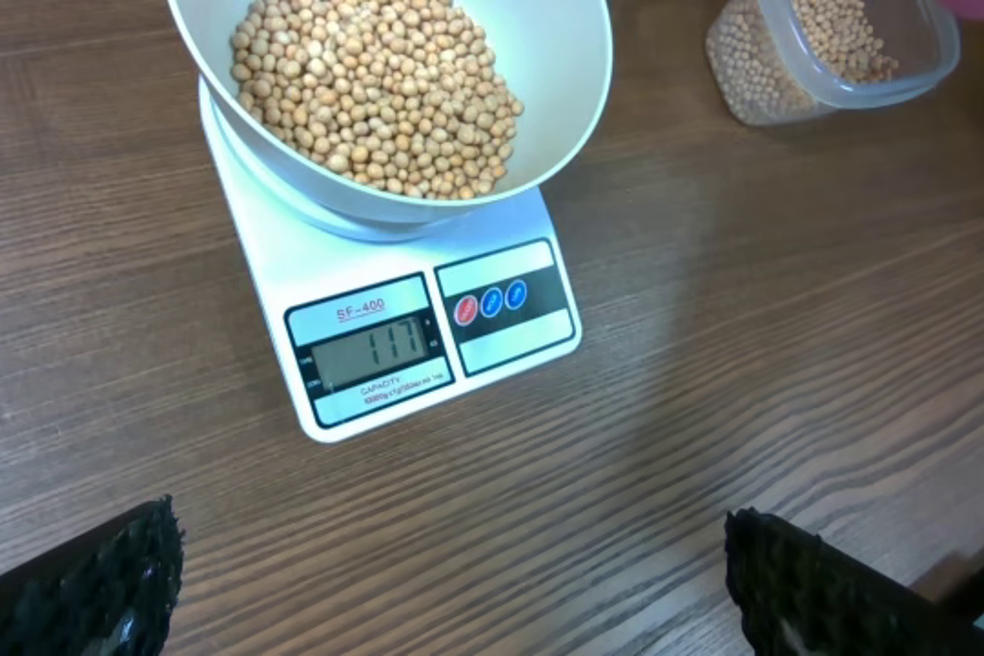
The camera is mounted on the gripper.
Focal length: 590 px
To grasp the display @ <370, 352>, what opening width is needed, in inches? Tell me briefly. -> The width of the display @ <370, 352> is 0.8 in.
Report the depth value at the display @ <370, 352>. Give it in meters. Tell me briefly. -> Relative to the camera, the display @ <370, 352> sits at a depth of 0.269 m.
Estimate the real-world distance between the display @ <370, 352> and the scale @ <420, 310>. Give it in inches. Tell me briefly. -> The distance separating the display @ <370, 352> and the scale @ <420, 310> is roughly 1.2 in.
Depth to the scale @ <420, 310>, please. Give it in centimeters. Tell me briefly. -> In camera coordinates, the scale @ <420, 310> has a depth of 27.9 cm.
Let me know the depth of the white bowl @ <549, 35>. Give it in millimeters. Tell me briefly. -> The distance from the camera to the white bowl @ <549, 35> is 265 mm.
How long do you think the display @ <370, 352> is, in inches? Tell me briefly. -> At its longest, the display @ <370, 352> measures roughly 2.0 in.
